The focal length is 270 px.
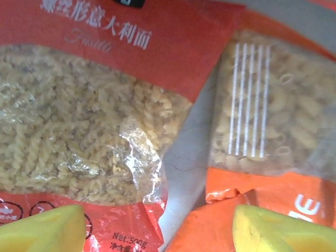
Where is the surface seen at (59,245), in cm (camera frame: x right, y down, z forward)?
(-2.8, 3.1, 7.1)

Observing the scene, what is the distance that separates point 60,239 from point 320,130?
0.624ft

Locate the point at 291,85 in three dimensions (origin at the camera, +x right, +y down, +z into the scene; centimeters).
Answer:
(9.0, -3.0, 20.1)

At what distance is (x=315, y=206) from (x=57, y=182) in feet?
0.600

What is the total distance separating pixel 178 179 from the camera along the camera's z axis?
9.36 inches

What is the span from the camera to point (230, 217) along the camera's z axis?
0.208 m

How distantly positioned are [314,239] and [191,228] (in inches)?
6.04

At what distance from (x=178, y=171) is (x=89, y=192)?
0.256 ft

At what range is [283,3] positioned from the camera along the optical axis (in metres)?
0.248

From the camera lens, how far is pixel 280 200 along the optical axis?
20.6 centimetres

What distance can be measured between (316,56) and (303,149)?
0.252ft

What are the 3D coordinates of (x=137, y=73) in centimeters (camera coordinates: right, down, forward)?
(-2.0, -3.4, 17.5)

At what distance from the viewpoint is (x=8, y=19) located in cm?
16.9

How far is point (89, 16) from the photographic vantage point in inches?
6.62

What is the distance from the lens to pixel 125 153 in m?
0.187

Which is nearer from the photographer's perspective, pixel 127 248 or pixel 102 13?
pixel 102 13

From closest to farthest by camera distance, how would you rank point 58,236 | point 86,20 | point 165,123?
point 58,236
point 86,20
point 165,123

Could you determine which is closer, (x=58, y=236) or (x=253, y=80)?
(x=58, y=236)

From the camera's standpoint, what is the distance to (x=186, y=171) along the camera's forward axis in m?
0.239

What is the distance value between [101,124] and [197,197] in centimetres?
11.1

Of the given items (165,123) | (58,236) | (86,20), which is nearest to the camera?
(58,236)

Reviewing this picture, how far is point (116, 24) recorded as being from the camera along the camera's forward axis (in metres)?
0.173
